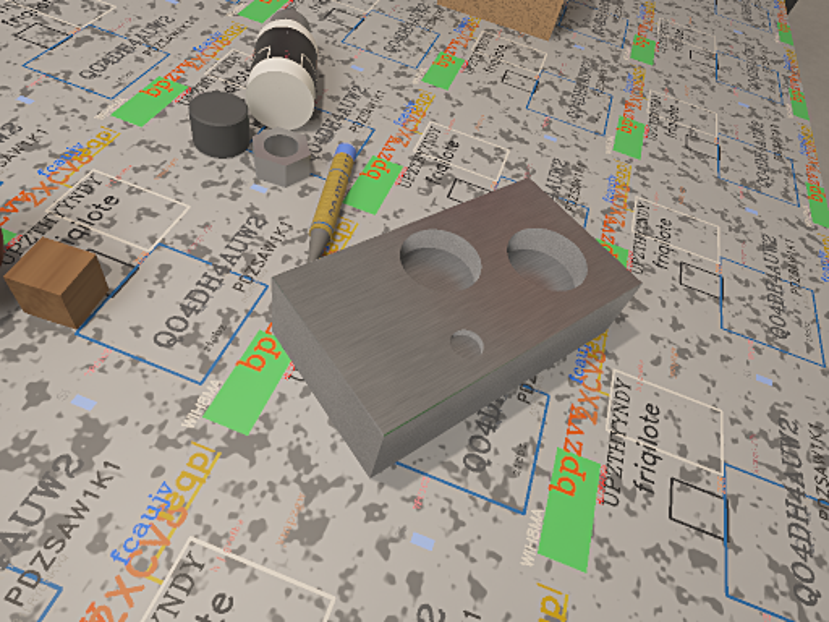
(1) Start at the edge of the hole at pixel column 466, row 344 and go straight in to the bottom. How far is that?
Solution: 4 mm
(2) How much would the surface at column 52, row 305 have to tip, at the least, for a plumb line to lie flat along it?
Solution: 0°
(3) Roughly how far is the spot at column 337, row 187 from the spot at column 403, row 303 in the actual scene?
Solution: 116 mm
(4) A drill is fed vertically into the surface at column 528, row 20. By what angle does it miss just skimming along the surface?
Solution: 0°
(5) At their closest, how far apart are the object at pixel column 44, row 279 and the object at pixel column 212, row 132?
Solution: 111 mm
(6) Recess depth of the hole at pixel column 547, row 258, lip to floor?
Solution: 16 mm
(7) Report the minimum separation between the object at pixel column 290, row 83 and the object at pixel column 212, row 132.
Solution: 6 mm
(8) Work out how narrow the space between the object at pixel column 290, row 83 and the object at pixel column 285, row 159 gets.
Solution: 19 mm
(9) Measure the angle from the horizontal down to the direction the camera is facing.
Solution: 52°
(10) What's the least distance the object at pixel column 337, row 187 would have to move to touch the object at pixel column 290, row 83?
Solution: 28 mm
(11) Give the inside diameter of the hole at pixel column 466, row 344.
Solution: 15 mm
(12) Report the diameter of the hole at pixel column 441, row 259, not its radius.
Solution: 40 mm
